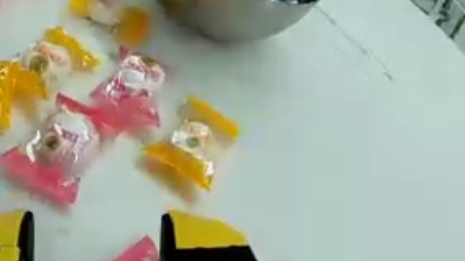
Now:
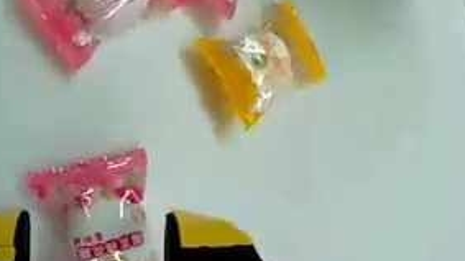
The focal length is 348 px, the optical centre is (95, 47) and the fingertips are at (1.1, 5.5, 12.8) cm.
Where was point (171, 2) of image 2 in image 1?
[113, 132]
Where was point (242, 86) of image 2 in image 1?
[190, 164]
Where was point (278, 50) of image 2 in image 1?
[201, 130]
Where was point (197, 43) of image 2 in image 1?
[145, 151]
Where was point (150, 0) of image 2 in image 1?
[100, 136]
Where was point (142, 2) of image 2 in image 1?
[95, 140]
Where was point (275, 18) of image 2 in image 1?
[188, 112]
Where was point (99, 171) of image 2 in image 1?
out of view
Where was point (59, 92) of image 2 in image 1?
[67, 224]
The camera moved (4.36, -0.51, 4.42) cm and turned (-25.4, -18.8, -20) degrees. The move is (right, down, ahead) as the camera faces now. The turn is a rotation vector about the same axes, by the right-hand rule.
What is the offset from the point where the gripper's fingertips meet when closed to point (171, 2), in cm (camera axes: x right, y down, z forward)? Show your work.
In image 1: (113, 132)
Lens distortion: small
With the camera's turn undone = (113, 132) rotated by (25.4, 18.8, 20) degrees = (227, 0)
Parallax in x = 227 - 171 = 56 px
Pixels from centre = 227 - 95 = 132 px
Depth = (focal length * move right - pixels from centre * move ahead) / parallax = (348 * 4.36 - 132 * 4.42) / 56 = (1517.28 - 583.44) / 56 = 933.84 / 56 = 16.7 cm
Right of the camera = (x - centre x) * depth / focal length = (171 - 95) * 16.7 / 348 = 3.6 cm
Down from the camera = (y - centre y) * depth / focal length = (2 - 47) * 16.7 / 348 = -2.2 cm
From the fingertips = (right, down, depth) - fingertips = (3.6, -2.2, 16.7) - (1.1, 5.5, 12.8) = (2.5, -7.7, 3.9) cm
Between the fingers? no
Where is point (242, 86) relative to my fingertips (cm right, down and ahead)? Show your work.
In image 1: (190, 164)
Lens distortion: too large to triangulate
Depth: about 15.0 cm
Right of the camera: about 6.8 cm
Down from the camera: about 1.8 cm
From the fingertips = (right, down, depth) - fingertips = (6.8, 1.8, 15.0) - (1.1, 5.5, 12.8) = (5.7, -3.7, 2.2) cm
Between the fingers? no
